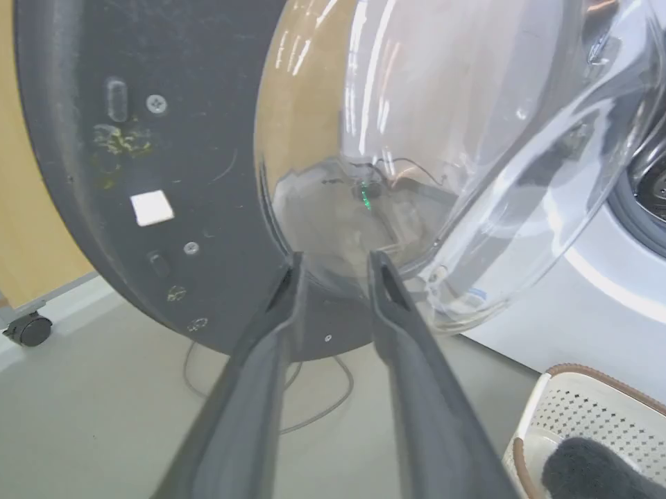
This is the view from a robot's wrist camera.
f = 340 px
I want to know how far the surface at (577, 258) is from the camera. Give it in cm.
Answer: Somewhere near 47.3 cm.
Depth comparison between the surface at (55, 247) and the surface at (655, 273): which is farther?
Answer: The surface at (55, 247).
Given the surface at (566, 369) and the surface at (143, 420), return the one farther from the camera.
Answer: The surface at (143, 420), it's more distant.
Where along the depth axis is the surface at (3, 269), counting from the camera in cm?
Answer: 62.7 cm or so.
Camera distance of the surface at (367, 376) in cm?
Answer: Maybe 62.8 cm.
